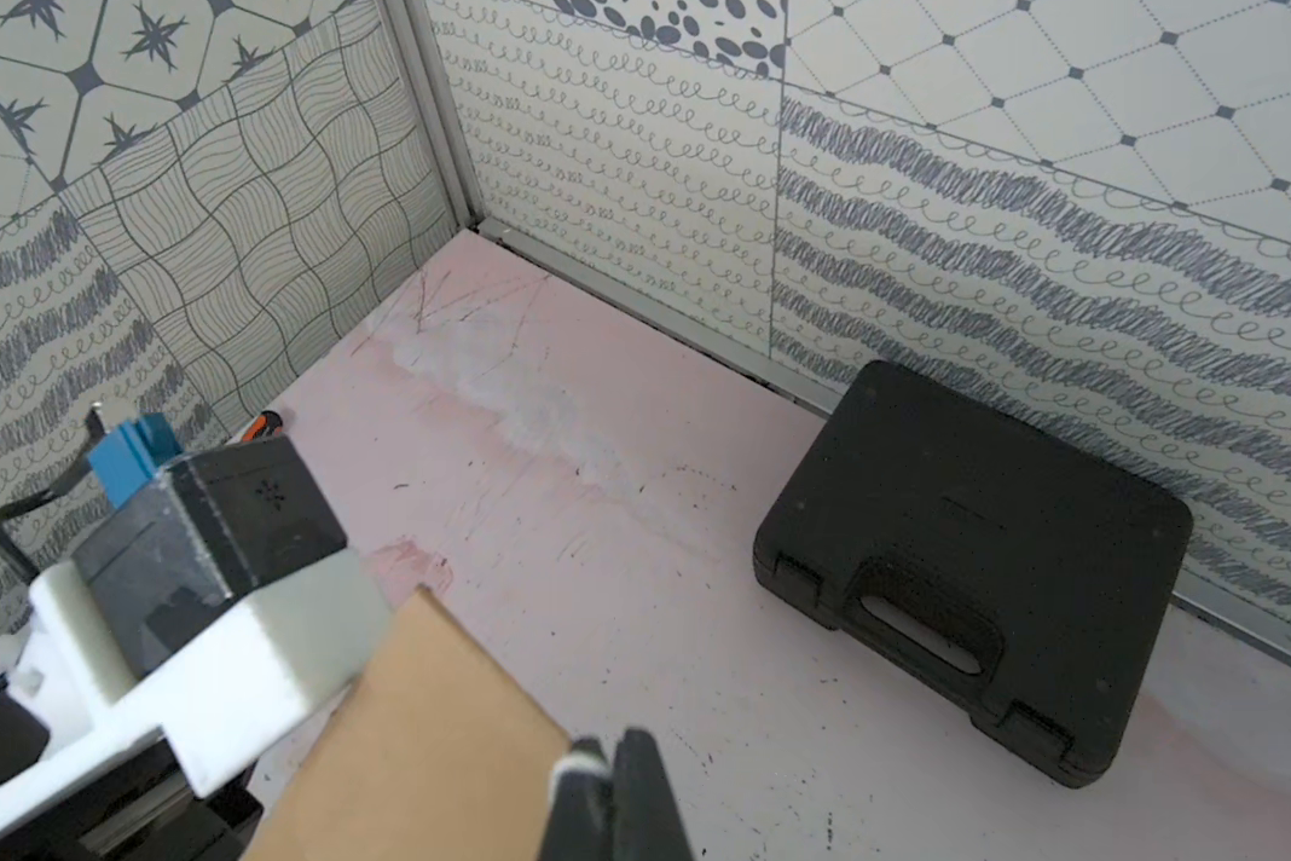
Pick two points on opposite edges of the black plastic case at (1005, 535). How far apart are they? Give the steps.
True size ≈ 19.0 cm
Edge pixels: (913, 678), (1065, 443)
Size in the image = √((1065 - 913)² + (678 - 443)²) = 280 px
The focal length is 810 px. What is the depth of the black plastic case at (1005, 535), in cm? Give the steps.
Distance = focal length × true size / size in the image = 810 × 19.0 / 280 = 55.0 cm
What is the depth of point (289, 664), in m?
0.125
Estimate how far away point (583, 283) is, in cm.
84.1
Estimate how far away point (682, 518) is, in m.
0.647
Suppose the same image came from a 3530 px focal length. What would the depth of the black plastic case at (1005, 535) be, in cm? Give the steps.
Distance = focal length × true size / size in the image = 3530 × 19.0 / 280 = 239.5 cm
